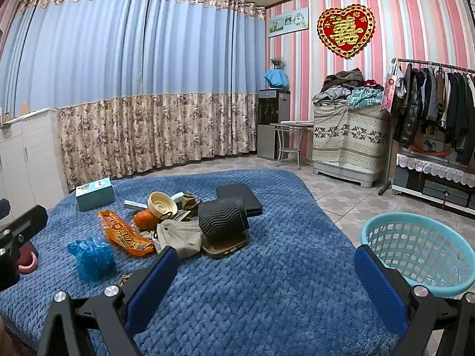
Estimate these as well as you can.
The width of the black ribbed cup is 3.0 inches.
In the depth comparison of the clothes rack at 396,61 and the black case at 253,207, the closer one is the black case.
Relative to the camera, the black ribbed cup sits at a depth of 12.6 inches.
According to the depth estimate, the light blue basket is 13.5 inches from the camera.
